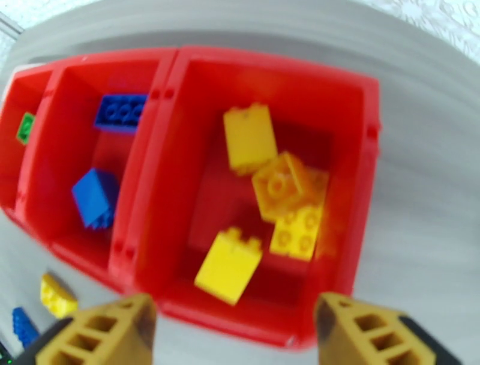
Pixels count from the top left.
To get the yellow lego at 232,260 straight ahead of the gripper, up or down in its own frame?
It's down.

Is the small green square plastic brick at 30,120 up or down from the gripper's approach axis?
The gripper should go up.

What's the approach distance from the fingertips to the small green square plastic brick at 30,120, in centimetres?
Close to 15.3 centimetres.

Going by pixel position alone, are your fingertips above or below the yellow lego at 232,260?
In the frame, the fingertips are below the yellow lego at 232,260.

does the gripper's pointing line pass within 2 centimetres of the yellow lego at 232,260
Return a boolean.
False

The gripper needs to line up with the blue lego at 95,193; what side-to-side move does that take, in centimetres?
11.8 centimetres left, approximately.

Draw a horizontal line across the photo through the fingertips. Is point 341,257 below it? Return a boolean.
False.

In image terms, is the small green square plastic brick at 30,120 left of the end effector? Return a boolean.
True

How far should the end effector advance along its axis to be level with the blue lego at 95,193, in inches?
I'd say 3.9 inches.

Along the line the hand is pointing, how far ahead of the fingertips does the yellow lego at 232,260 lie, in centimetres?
Looks like 6.0 centimetres.

